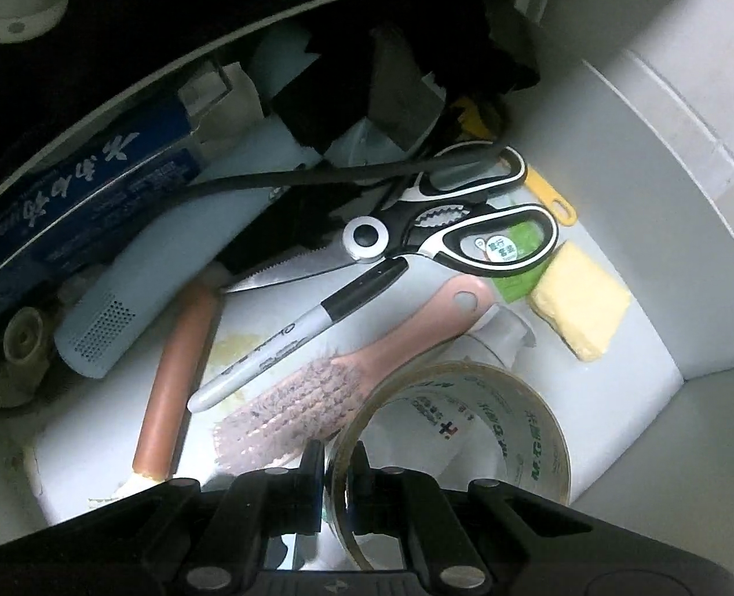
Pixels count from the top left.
<question>What is the distance between the camera and the spot at pixel x=33, y=364?
[a] 19 centimetres [b] 50 centimetres [c] 31 centimetres</question>
<answer>[a]</answer>
<question>need distance the spot at pixel x=652, y=120 to the spot at pixel x=275, y=231
[a] 48 centimetres [b] 98 centimetres [c] 23 centimetres</question>
<answer>[c]</answer>
<question>Depth reading at the spot at pixel x=574, y=476?
[a] 2 centimetres [b] 5 centimetres [c] 10 centimetres [d] 20 centimetres</question>
<answer>[d]</answer>
<question>Determine whether the spot at pixel x=570, y=216 or the spot at pixel x=56, y=168 is closer to the camera.
[a] the spot at pixel x=570, y=216 [b] the spot at pixel x=56, y=168</question>
<answer>[b]</answer>
<question>Find the real distance, not the image one, between the spot at pixel x=31, y=242 and the spot at pixel x=56, y=168.
[a] 13 centimetres [b] 7 centimetres [c] 4 centimetres</question>
<answer>[c]</answer>
<question>From the camera, how far is the spot at pixel x=652, y=120?
[a] 20 centimetres [b] 29 centimetres [c] 14 centimetres</question>
<answer>[a]</answer>
<question>What's the depth to the spot at pixel x=275, y=231?
[a] 12 centimetres [b] 41 centimetres [c] 22 centimetres</question>
<answer>[c]</answer>
